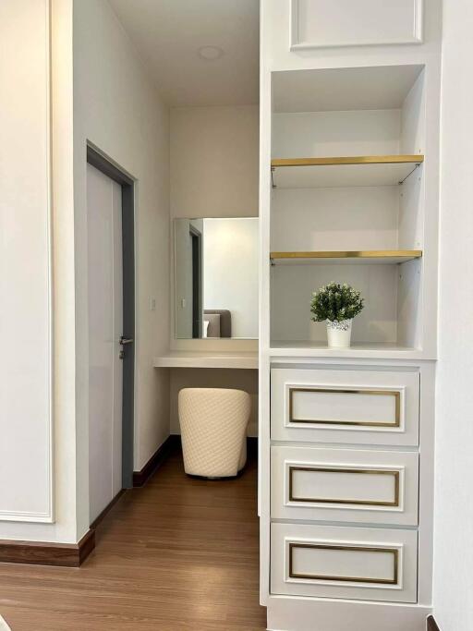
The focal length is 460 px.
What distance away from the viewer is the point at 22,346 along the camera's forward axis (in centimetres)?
214

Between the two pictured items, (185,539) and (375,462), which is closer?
(375,462)

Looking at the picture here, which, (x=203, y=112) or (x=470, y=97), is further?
(x=203, y=112)

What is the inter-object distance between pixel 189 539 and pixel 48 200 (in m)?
1.84

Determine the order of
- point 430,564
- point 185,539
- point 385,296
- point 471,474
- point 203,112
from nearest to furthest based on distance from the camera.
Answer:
point 471,474 < point 430,564 < point 385,296 < point 185,539 < point 203,112

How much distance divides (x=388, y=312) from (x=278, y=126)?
970 millimetres

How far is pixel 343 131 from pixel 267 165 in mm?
538

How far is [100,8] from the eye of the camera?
95.3 inches

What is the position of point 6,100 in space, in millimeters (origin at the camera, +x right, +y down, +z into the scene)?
(-1056, -990, 2109)

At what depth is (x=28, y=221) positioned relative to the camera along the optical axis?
212 centimetres

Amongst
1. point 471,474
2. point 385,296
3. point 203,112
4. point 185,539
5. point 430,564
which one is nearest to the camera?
point 471,474

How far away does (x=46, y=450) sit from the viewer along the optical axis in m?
2.13

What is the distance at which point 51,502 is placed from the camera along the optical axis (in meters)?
2.12

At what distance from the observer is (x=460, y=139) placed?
147 cm

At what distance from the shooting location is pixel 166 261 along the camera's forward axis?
3.85 metres

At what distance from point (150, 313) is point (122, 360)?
478 mm

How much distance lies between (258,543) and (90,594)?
0.85 meters

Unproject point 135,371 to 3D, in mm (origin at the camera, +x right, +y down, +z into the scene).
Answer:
(-672, 374, 3047)

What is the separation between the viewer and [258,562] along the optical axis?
220cm

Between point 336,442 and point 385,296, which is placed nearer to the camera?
point 336,442

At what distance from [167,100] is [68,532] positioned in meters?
3.19

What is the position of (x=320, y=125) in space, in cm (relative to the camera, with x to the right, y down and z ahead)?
(37, -85, 204)

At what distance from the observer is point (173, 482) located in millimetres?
3205
